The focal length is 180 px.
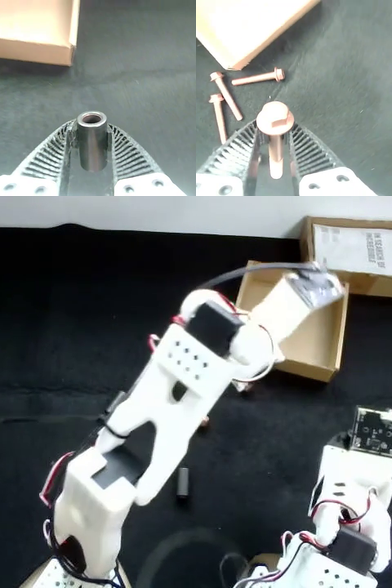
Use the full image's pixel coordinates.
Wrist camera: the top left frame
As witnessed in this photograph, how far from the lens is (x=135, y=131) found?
0.736ft

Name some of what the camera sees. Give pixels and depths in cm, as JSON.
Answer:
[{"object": "dark sleeve", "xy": [91, 141], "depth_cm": 11.6}]

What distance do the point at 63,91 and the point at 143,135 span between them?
112 mm

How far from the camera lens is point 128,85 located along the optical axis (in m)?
0.26

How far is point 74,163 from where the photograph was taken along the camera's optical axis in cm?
19.4

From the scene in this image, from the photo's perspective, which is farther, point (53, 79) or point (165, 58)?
point (165, 58)

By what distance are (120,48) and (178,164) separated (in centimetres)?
18.0

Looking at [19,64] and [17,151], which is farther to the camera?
[19,64]

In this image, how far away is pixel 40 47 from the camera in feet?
0.71

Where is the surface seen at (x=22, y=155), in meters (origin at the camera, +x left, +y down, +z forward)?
(0.077, 0.058, 0.191)

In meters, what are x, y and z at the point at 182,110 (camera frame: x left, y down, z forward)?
(-0.116, 0.017, 0.251)

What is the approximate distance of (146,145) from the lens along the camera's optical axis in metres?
0.22

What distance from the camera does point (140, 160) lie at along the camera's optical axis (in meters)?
0.09

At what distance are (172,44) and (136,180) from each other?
284mm

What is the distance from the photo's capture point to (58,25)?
0.917 feet

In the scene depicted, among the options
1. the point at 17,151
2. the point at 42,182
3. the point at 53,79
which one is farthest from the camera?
the point at 53,79

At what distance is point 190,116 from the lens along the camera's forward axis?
0.816 feet

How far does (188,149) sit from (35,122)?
0.605 feet
